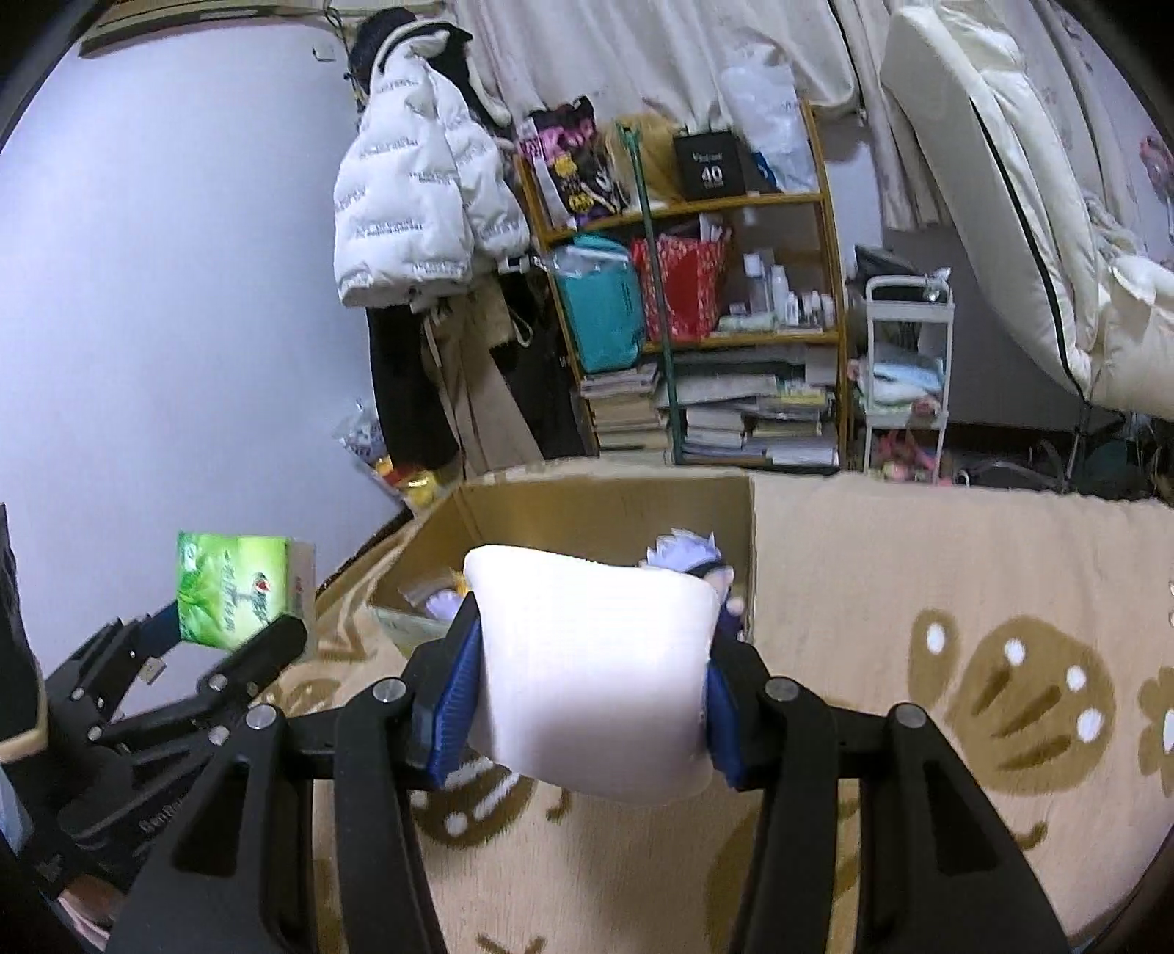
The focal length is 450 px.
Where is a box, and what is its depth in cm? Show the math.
Location: (610, 508)
Edges: (410, 539), (753, 524)
Size in pixels = √((753 - 410)² + (539 - 524)²) = 343 px
Actual size ≈ 26.1 cm
Depth = focal length × actual size / size in pixels = 450 × 26.1 / 343 = 34.2 cm
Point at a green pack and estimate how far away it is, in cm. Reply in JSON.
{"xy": [230, 591], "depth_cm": 14.5}
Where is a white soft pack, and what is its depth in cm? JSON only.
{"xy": [591, 671], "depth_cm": 9.1}
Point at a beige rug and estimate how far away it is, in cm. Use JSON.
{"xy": [954, 587], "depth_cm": 28.5}
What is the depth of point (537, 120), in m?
0.771
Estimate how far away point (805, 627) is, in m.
0.311
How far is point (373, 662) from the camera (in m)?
0.378
